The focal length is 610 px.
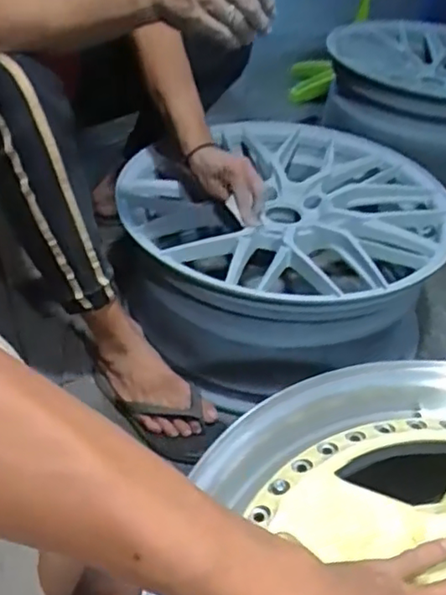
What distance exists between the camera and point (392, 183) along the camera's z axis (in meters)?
1.084

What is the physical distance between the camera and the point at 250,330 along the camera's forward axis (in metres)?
0.885

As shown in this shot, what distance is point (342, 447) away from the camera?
495mm

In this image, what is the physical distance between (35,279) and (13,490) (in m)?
0.946

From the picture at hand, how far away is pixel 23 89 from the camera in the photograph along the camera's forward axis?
0.717m

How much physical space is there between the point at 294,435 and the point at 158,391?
1.366 ft

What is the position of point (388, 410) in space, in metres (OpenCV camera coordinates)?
(0.148, 0.101, 0.543)

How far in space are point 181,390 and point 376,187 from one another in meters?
0.484

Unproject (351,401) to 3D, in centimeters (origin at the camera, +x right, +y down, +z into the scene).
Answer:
(11.4, 9.2, 53.6)

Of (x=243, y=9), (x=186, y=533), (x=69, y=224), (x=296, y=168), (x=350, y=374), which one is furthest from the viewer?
(x=296, y=168)

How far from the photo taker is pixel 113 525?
24.7 cm

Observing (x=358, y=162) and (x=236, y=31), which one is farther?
(x=358, y=162)

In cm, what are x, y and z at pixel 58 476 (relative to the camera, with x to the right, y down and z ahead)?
(-6.6, 7.2, 24.2)

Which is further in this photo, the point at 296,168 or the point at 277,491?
the point at 296,168

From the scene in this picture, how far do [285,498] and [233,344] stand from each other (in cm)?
48.3

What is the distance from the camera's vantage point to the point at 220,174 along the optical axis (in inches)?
36.33

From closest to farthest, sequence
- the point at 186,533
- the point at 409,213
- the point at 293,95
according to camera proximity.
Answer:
the point at 186,533 < the point at 409,213 < the point at 293,95

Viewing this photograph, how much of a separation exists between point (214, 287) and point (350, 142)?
0.527 meters

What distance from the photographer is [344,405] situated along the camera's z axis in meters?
0.535

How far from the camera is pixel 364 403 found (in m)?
0.538

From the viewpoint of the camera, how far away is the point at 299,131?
46.83 inches

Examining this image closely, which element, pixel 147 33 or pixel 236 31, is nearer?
pixel 236 31
